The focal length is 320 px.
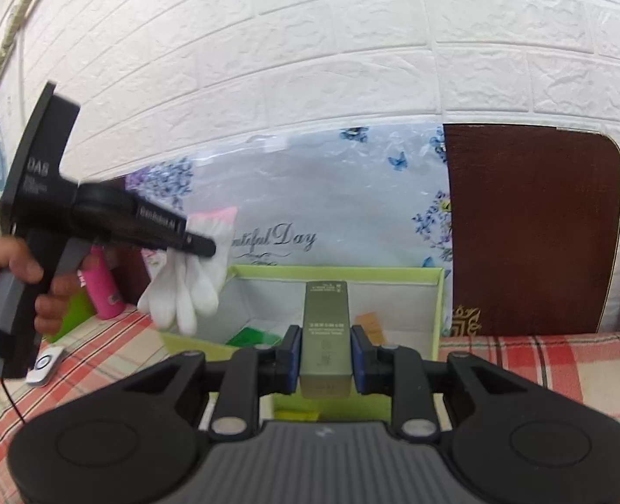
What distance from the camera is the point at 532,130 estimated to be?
9.91 inches

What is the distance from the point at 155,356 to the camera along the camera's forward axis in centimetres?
41.8

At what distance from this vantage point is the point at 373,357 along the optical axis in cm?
10.0

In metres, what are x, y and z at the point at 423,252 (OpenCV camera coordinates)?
(0.124, 0.000, 0.341)

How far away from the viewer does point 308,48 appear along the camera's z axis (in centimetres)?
32.2

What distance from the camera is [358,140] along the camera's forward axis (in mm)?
323

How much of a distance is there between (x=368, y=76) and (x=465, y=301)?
27.8cm

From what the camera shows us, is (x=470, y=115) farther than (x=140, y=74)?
No

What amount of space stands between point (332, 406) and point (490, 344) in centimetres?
21.2

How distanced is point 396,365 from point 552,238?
308mm

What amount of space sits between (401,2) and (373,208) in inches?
9.42

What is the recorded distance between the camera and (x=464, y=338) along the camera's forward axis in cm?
34.9

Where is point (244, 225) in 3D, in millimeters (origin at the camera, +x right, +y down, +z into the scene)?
(-85, -34, 416)

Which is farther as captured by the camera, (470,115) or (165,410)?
(470,115)

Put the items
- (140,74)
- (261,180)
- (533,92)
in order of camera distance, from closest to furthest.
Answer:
(533,92)
(261,180)
(140,74)

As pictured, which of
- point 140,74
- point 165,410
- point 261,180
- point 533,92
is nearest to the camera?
point 165,410

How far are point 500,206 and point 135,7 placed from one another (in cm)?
62.2

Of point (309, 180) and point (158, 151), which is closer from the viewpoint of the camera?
point (309, 180)

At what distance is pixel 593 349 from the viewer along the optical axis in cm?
24.8

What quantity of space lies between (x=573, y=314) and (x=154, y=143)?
2.097ft

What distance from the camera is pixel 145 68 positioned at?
0.408m

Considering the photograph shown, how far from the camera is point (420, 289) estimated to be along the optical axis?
0.348m

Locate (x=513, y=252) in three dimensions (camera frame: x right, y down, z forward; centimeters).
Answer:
(22.0, 0.0, 30.1)
